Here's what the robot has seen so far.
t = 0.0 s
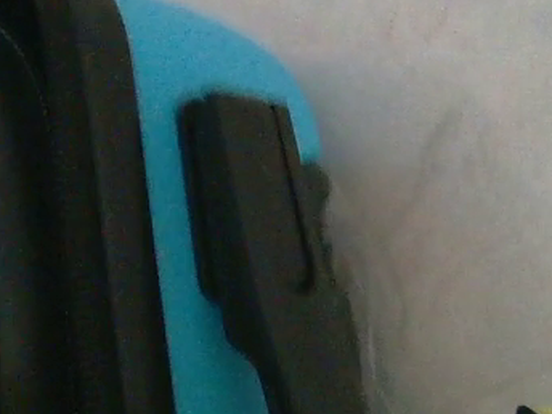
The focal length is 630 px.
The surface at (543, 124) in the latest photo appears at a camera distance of 16.3 centimeters.
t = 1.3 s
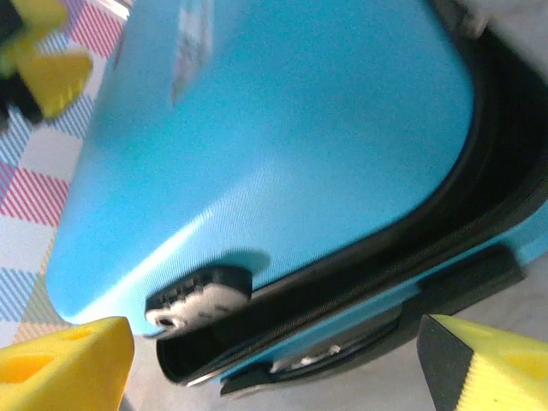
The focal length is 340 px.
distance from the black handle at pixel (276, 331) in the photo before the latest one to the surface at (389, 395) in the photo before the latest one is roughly 8.7 centimeters
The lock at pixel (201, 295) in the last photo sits 17.0 centimeters from the camera.
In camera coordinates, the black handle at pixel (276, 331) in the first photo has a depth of 11.7 centimeters.
